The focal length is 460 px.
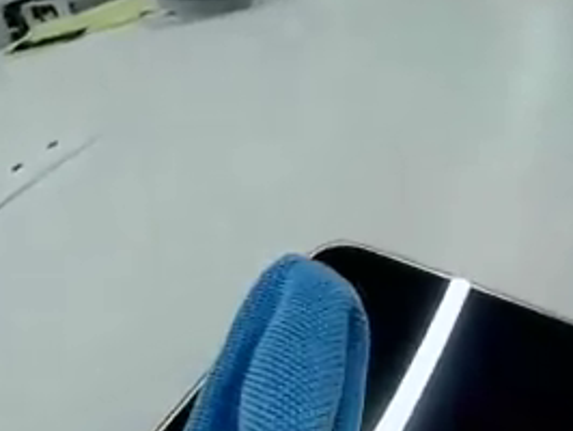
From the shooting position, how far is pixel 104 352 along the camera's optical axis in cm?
16.7

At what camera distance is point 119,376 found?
15.8 cm

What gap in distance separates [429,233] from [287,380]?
127 mm

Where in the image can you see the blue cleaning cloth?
(289, 373)

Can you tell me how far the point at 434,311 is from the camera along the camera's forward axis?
0.166m

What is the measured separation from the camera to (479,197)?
228 millimetres

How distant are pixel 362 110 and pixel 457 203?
11.7 centimetres

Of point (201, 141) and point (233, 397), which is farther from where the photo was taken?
point (201, 141)

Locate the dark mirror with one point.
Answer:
[522, 416]

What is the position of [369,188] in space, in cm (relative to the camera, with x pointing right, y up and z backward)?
(4.4, 1.5, -24.0)

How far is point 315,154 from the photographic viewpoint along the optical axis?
27.1cm

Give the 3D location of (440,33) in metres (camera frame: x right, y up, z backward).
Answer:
(0.176, 0.210, -0.472)

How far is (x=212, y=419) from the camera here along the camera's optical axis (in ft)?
0.376

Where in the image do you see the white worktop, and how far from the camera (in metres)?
(261, 134), 0.295 metres

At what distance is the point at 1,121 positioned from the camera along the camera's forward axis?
391 mm

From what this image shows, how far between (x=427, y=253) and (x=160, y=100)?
0.854ft

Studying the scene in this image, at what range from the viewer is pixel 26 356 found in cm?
16.6

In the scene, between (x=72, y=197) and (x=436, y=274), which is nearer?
(x=436, y=274)

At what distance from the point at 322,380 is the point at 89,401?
0.320ft

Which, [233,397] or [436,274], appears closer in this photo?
[233,397]
